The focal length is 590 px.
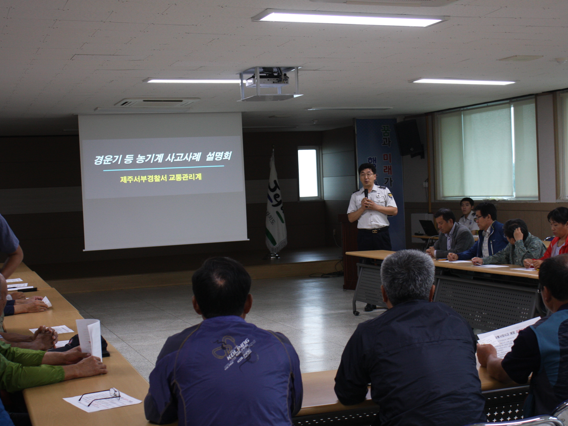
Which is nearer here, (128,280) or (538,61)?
(538,61)

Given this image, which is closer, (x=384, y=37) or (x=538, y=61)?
(x=384, y=37)

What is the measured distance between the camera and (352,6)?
3.69m

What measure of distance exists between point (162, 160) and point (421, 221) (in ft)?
13.2

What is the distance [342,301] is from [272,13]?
444cm

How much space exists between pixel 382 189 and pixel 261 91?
2.01m

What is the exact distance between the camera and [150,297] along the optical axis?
27.3 ft

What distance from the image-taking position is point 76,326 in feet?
8.76

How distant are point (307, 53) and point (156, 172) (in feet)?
11.8

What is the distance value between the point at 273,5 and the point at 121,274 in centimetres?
675

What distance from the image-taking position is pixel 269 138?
12916mm

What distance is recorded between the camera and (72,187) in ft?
38.6

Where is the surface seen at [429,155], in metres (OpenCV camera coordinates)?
(2.53, -1.00, 10.21)

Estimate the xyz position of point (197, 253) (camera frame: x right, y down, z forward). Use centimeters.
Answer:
(-184, 86, 1254)

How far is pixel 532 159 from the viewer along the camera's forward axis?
8.33 metres

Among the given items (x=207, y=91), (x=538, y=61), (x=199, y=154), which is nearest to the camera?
(x=538, y=61)

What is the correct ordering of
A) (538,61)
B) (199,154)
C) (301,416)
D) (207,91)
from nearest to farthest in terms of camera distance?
(301,416), (538,61), (207,91), (199,154)

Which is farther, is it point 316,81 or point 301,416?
point 316,81

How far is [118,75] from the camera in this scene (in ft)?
18.4

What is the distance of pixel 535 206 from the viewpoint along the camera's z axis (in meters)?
8.22

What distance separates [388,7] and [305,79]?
2609 millimetres

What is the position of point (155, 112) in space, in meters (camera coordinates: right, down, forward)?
(-1.73, -1.35, 7.96)

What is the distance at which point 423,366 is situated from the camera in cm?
180
